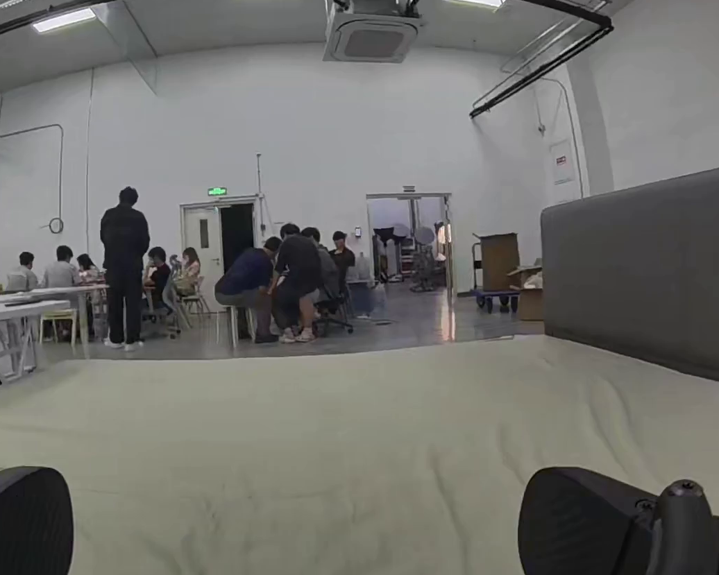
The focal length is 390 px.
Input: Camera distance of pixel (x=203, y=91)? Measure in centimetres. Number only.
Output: 663.3
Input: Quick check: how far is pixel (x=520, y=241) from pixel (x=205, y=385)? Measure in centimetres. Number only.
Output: 795.1
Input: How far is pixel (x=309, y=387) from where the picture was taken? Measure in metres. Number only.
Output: 1.044
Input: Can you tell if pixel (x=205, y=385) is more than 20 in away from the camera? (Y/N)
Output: Y
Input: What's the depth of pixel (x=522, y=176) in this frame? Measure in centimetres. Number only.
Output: 786.5
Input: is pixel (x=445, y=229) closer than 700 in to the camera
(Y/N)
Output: Y
